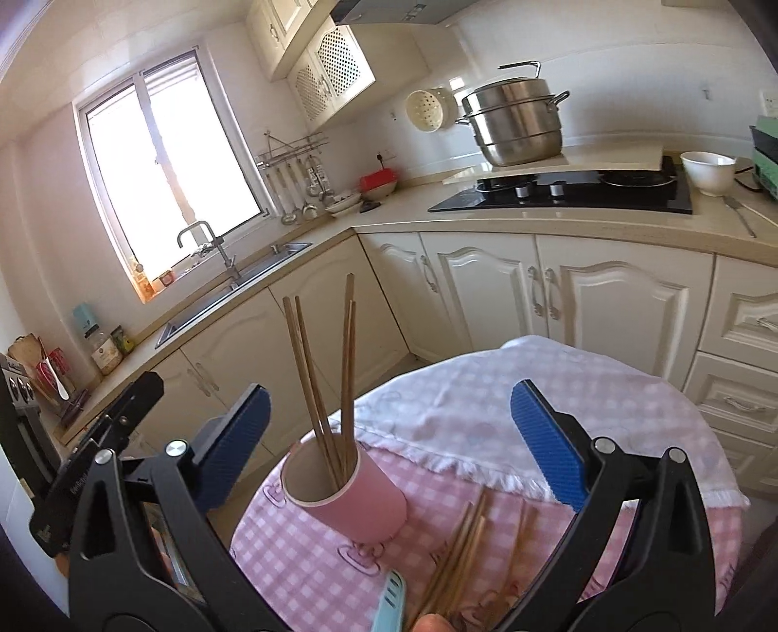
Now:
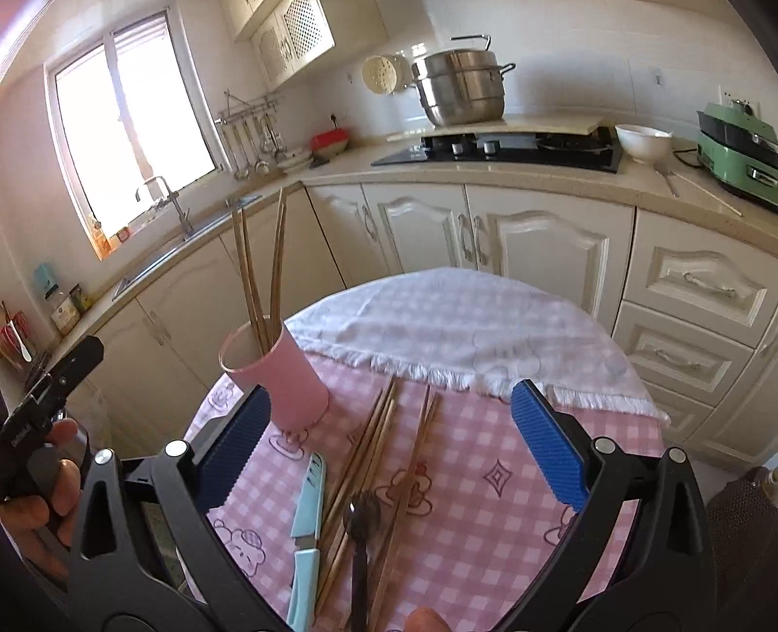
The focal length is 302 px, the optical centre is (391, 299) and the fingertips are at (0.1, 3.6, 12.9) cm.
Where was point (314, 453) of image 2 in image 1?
[392, 571]
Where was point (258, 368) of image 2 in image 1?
[333, 504]
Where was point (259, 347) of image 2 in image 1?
[331, 475]
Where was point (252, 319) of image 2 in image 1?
[317, 431]
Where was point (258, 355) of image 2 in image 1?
[332, 488]
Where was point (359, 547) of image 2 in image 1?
out of view
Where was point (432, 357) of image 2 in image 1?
[526, 463]
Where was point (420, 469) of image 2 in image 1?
[511, 589]
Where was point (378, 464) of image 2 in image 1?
[465, 585]
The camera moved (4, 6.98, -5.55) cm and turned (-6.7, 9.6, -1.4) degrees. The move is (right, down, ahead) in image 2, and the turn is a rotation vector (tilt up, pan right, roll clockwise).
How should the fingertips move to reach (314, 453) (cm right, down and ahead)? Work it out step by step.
Match in image 1: (392, 571)
Lens distortion: too large to triangulate
Estimated depth ≈ 27.2 cm
Right of the camera ≈ -7.9 cm
Down from the camera ≈ 15.8 cm
Offset = (right, down, depth) - fingertips = (-7.9, 15.8, 27.2) - (0.1, 3.6, 12.9) = (-8.0, 12.2, 14.3) cm
Would closing now pinch that exact spot? no
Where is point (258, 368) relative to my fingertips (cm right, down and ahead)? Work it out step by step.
Match in image 1: (333, 504)
Lens distortion: too large to triangulate
Estimated depth ≈ 24.9 cm
Right of the camera ≈ -12.0 cm
Down from the camera ≈ 6.2 cm
Offset = (right, down, depth) - fingertips = (-12.0, 6.2, 24.9) - (0.1, 3.6, 12.9) = (-12.1, 2.6, 12.0) cm
Would closing now pinch that exact spot? no
